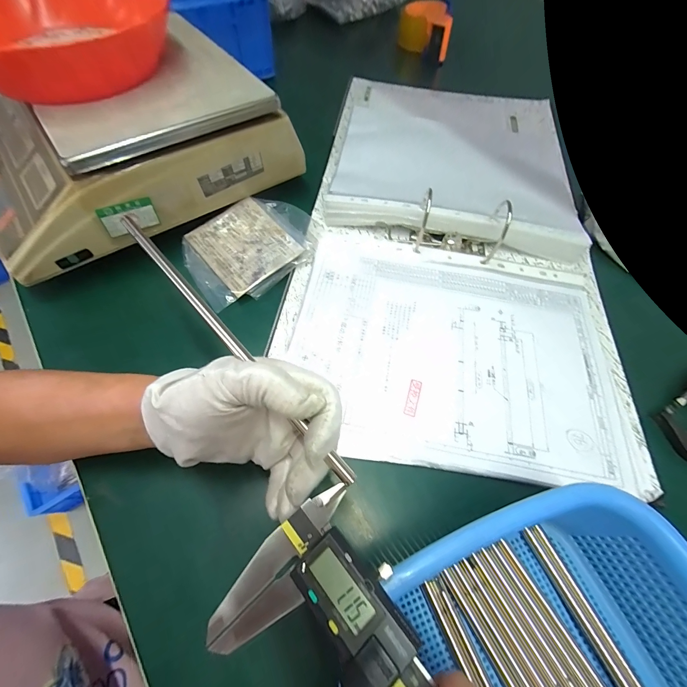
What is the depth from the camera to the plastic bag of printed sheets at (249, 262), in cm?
34.7
